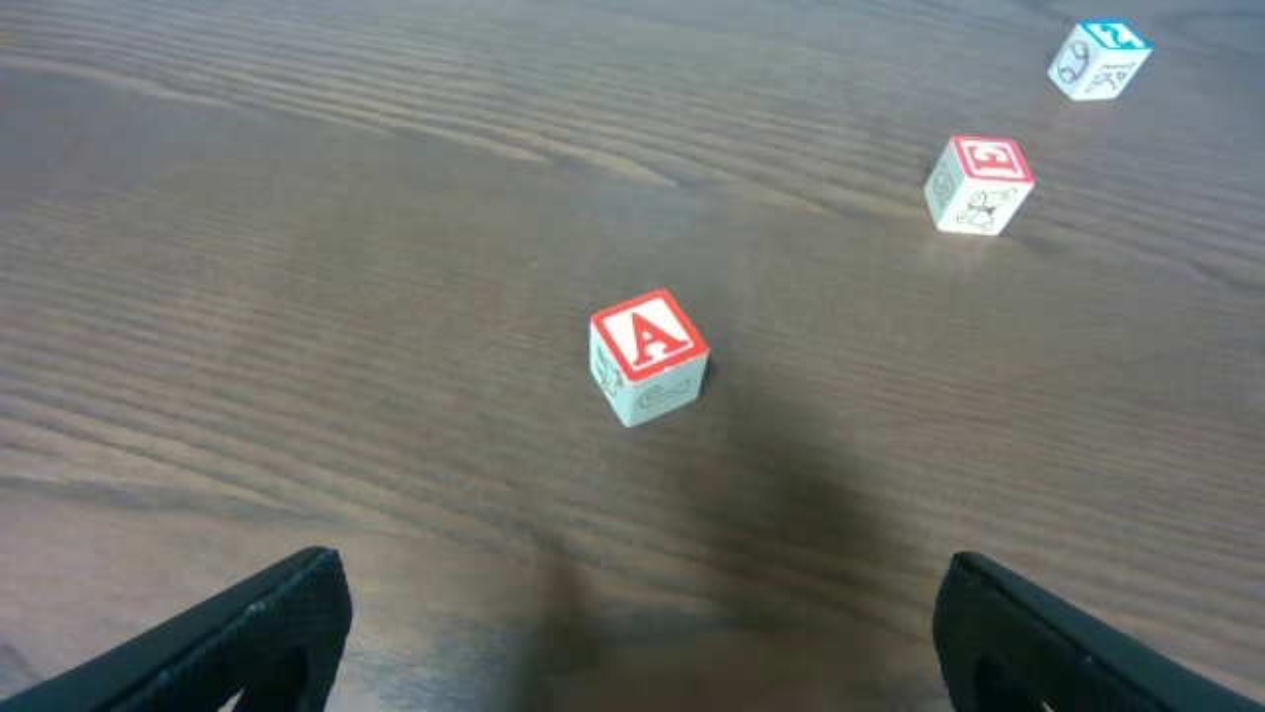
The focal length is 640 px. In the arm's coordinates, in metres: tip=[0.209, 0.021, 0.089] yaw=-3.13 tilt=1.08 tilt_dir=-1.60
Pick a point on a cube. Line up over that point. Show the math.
Cube: pixel (647, 358)
Going straight down, the gripper lands at: (606, 690)
Error right in the picture ≈ 0.009 m
Error up in the picture ≈ 0.090 m
Picture right, in the arm's axes = (cos(yaw), sin(yaw)) = (cos(-3.13), sin(-3.13)) = (-1.000, -0.012)
Picture up, in the arm's axes = (-sin(yaw), cos(yaw)) = (0.012, -1.000)
Move = error right * picture right + error up * picture up = 0.009 * (-1.000, -0.012) + 0.090 * (0.012, -1.000) = (-0.008, -0.090) m
Goal = tip + move = (0.209, 0.021) + (-0.008, -0.090) = (0.201, -0.069) m
Distance to move = sqrt((-0.008)^2 + (-0.090)^2) = 0.090 m
Lined up before moving (within 0.02 m)? 0.090 >= 0.02, so no
